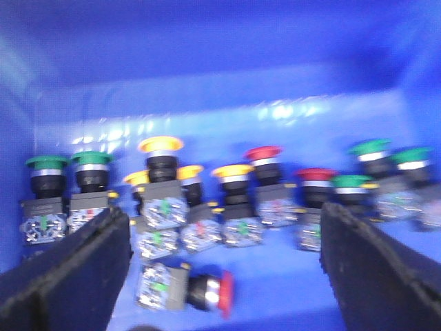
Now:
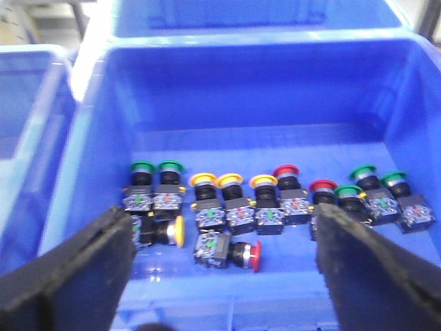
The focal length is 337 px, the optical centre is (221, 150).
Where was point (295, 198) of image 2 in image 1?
[278, 200]
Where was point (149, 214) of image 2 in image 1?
hidden
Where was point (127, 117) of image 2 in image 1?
[8, 80]
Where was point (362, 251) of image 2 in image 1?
on the gripper
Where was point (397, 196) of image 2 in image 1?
[418, 186]
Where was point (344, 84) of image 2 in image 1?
[356, 10]
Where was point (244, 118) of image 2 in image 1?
[201, 64]
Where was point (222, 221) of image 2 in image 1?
[174, 247]
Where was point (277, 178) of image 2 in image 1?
[252, 167]
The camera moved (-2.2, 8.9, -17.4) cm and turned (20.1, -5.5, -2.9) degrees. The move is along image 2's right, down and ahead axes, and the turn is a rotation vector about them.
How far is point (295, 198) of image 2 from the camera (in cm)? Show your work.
Match in image 1: (278, 200)
Lens distortion: small
Without the rotation = (278, 200) rotated by (-20.1, 5.5, 2.9) degrees = (316, 341)
Disparity in y = 341 - 198 = 143 px
Pixels from centre = 341 - 150 = 191 px
Depth = (focal length * move down - pixels from centre * move ahead) / disparity = (337 * 8.9 - 191 * (-17.4)) / 143 = (2999.3 - (-3323.4)) / 143 = 6322.7 / 143 = 44.2 cm
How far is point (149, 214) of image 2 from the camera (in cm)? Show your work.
Match in image 1: hidden, so can't triangulate
Estimated depth ≈ 43.0 cm
